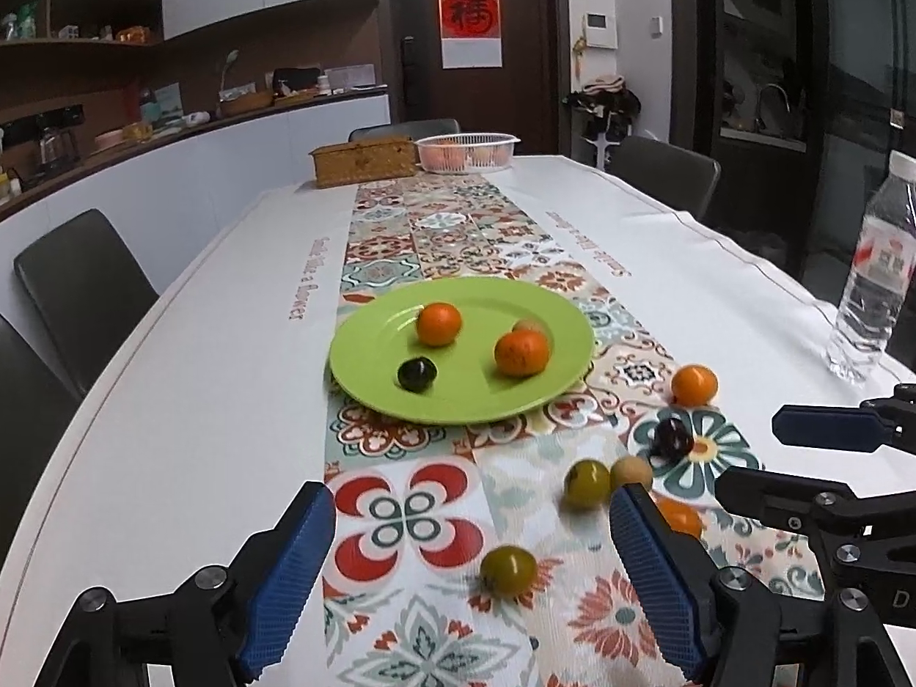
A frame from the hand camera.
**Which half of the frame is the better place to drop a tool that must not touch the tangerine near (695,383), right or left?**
Left.

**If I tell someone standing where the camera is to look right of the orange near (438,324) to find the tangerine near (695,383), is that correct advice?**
Yes.

